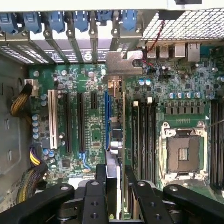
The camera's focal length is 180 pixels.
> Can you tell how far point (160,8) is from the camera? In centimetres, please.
That's 12.7cm.
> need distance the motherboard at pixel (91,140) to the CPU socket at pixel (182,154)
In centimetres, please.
Approximately 14.3cm.
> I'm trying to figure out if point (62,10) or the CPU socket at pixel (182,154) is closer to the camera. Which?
Point (62,10) is closest.
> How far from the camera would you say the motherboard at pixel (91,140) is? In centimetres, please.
It's 27.9cm away.
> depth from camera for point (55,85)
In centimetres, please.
It's roughly 27.0cm from the lens.
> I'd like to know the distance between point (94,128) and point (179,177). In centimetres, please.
approx 15.2cm
